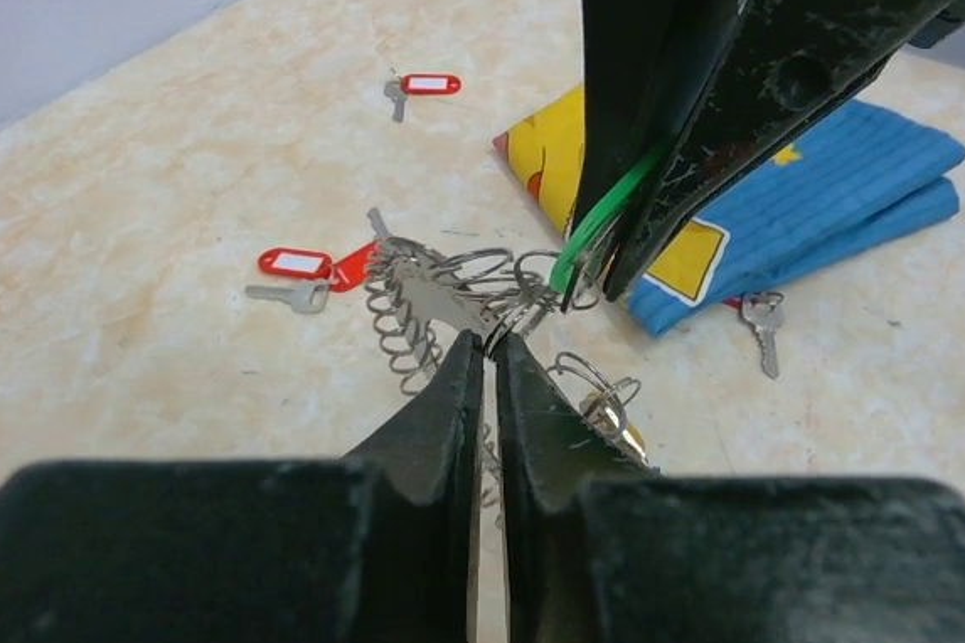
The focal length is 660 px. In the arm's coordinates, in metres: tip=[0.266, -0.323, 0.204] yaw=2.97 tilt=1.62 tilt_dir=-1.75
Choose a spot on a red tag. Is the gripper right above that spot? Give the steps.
Red tag: at (290, 263)
Spot straight below the gripper: (521, 599)
Offset right in the picture ≈ -0.139 m
Offset up in the picture ≈ 0.191 m
Picture right, in the arm's axes = (cos(yaw), sin(yaw)) = (cos(2.97), sin(2.97)) = (-0.985, 0.171)
Picture up, in the arm's axes = (-sin(yaw), cos(yaw)) = (-0.171, -0.985)
Move = offset right · picture right + offset up · picture up = -0.139 · (-0.985, 0.171) + 0.191 · (-0.171, -0.985) = (0.104, -0.212) m
New position = tip + move = (0.266, -0.323) + (0.104, -0.212) = (0.370, -0.535) m
Distance to move = √(0.104² + (-0.212)²) = 0.236 m
Lined up (within 0.02 m)? 0.236 ≥ 0.02, so no
